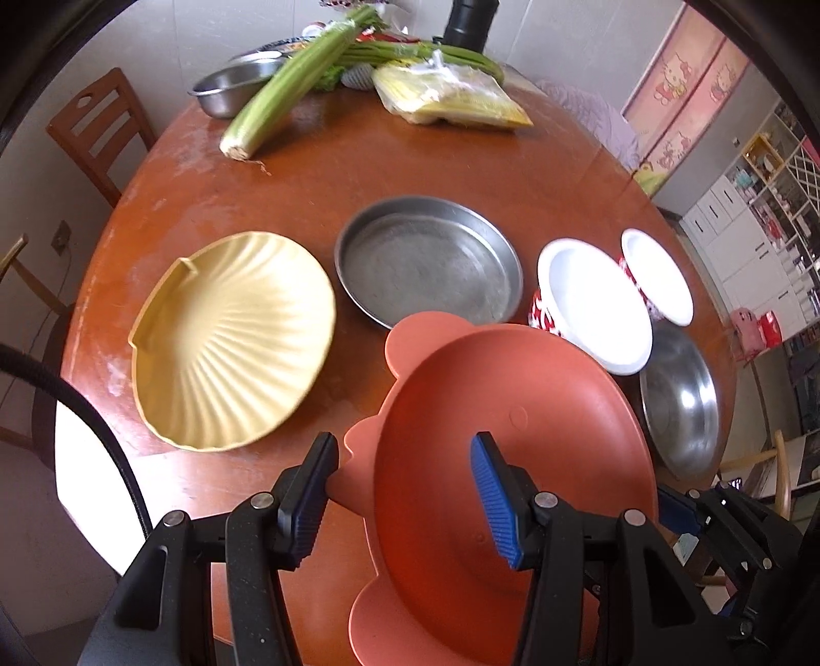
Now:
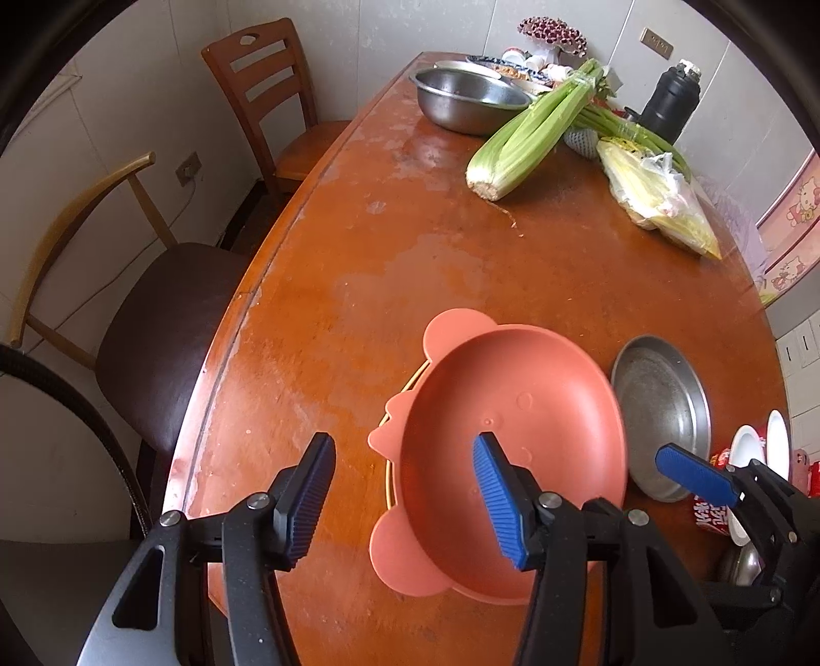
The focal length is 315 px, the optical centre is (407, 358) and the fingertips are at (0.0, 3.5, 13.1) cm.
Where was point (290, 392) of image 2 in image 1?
[104, 356]
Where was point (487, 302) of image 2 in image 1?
[229, 233]
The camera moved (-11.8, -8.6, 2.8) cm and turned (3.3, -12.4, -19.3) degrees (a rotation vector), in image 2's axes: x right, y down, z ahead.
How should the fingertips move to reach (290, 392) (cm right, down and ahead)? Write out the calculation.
In image 1: (104, 356)
Lens distortion: too large to triangulate
Depth by eye ≈ 18.7 cm
Right of the camera ≈ -7.3 cm
Down from the camera ≈ 2.2 cm
Offset = (right, down, depth) - fingertips = (-7.3, 2.2, 18.7) - (0.0, 3.5, 13.1) = (-7.3, -1.3, 5.6) cm
Would closing now pinch that exact spot? no
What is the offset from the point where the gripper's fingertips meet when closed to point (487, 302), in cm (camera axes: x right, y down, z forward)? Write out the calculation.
In image 1: (229, 233)
Lens distortion: too large to triangulate
Depth by eye ≈ 22.5 cm
Right of the camera ≈ 5.9 cm
Down from the camera ≈ -4.1 cm
Offset = (right, down, depth) - fingertips = (5.9, -4.1, 22.5) - (0.0, 3.5, 13.1) = (5.9, -7.6, 9.4) cm
Would closing now pinch that exact spot? no
